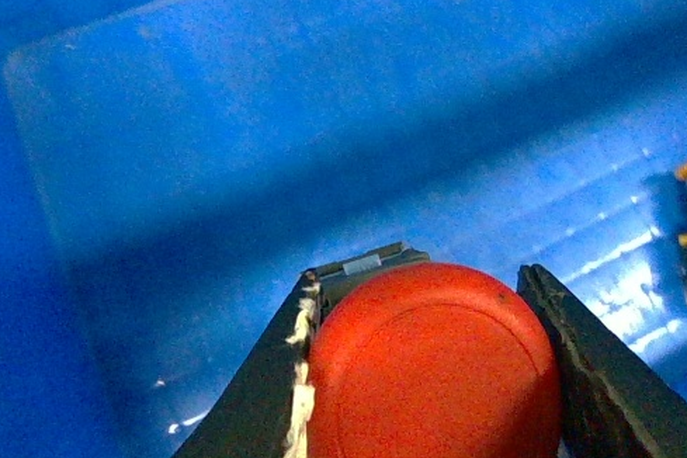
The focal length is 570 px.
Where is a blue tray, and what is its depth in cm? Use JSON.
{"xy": [479, 80], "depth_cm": 32.8}
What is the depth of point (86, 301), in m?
0.27
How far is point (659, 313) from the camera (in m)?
0.29
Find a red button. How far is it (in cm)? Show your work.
Location: (436, 375)
Endpoints: (311, 373), (557, 373)
Apparent size = 557 - 311 = 246 px
Physical size ~ 3.3 cm
Depth = focal length * physical size / apparent size = 570 * 3.3 / 246 = 7.6 cm
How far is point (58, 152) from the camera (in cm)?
28.3
